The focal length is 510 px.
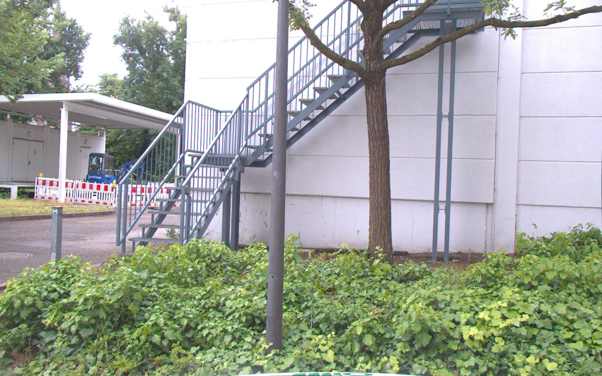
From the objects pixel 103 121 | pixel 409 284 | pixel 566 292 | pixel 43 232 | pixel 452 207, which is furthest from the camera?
pixel 103 121

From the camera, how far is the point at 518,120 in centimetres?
913

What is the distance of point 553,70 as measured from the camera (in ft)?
29.6

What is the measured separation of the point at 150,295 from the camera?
4.00 meters

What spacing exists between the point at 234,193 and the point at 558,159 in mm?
6171

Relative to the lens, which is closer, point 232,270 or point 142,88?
point 232,270

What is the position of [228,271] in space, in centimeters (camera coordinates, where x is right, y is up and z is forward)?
(-83, -88, 541)

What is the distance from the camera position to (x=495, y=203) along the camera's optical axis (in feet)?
30.0

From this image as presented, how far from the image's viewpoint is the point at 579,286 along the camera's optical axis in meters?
3.64

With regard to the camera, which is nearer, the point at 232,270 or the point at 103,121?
the point at 232,270

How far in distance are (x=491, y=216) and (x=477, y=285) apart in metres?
5.00

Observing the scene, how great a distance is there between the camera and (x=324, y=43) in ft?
17.0

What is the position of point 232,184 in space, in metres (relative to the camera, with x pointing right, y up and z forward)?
(-1.27, 0.01, 8.72)

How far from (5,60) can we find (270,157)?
26.7 feet

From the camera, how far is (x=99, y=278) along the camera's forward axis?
4577mm

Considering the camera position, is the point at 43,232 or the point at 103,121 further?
the point at 103,121

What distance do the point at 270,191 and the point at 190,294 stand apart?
19.7 feet

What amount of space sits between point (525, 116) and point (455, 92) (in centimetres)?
160

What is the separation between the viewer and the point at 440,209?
28.3 feet

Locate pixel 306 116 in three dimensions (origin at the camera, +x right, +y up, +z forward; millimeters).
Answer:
(9, 1159, 8928)

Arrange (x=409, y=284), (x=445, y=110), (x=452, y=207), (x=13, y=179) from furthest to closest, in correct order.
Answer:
(x=13, y=179), (x=445, y=110), (x=452, y=207), (x=409, y=284)

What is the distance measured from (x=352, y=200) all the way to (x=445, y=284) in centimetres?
529

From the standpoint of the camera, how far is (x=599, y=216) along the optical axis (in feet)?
28.8
